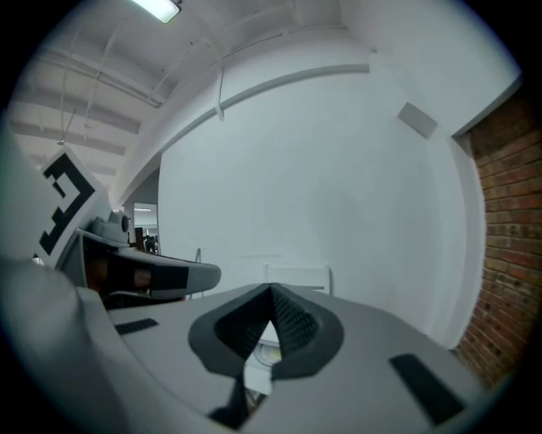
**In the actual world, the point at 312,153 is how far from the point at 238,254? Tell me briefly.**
715mm

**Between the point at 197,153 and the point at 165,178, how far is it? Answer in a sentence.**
The distance is about 540mm.

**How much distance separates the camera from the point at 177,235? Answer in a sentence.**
The camera is 976mm from the point at 177,235.

